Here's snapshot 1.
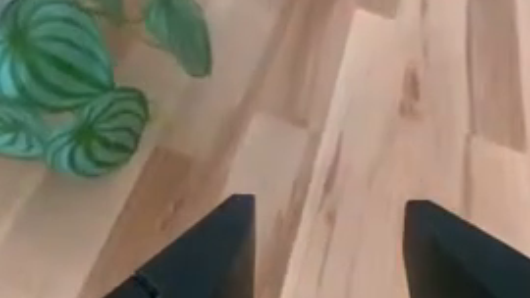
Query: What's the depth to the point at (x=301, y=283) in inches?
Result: The point at (x=301, y=283) sits about 12.4 in away.
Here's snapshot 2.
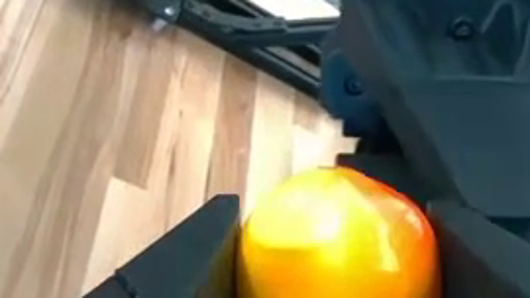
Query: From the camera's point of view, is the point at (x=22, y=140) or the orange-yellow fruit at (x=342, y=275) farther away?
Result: It would be the point at (x=22, y=140).
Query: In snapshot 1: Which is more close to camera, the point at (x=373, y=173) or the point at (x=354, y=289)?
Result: Closer: the point at (x=354, y=289)
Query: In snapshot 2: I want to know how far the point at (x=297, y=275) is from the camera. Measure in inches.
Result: Depth: 3.4 in.
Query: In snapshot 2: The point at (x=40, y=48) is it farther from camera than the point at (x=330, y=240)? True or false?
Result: true
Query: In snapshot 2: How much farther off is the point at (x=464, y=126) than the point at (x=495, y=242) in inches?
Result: Roughly 1.5 in.
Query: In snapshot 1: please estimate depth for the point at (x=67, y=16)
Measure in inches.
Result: About 11.2 in from the camera.
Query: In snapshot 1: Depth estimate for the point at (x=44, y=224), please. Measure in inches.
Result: 12.1 in from the camera.
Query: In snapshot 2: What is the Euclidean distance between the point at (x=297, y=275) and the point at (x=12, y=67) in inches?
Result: approx 19.3 in
